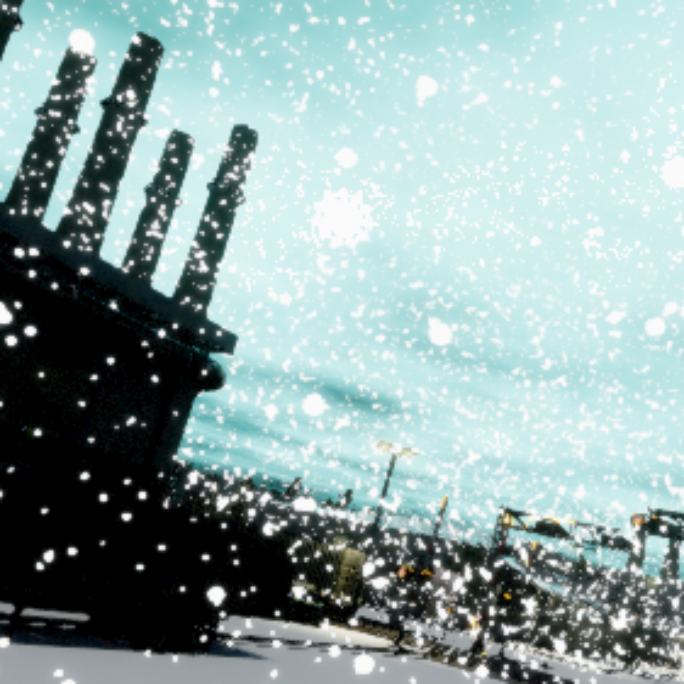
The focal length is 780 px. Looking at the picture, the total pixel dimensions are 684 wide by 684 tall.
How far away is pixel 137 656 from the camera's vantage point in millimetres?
19986

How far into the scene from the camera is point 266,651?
26.2 m

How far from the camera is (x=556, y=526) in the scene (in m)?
43.2

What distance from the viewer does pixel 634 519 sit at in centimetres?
3177

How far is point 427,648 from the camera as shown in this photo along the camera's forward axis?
3882 cm

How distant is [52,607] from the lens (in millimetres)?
19359

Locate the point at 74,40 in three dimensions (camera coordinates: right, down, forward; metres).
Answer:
(-1.95, -2.22, 6.83)

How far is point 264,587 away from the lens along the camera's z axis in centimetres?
2417

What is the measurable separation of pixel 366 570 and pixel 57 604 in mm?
17118

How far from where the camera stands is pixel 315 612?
121 feet

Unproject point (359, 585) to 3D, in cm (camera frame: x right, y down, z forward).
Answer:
(105, 1295, 3978)

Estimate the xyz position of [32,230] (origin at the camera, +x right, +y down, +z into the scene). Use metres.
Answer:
(-8.65, -2.92, 25.34)

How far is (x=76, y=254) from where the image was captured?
26.4 m
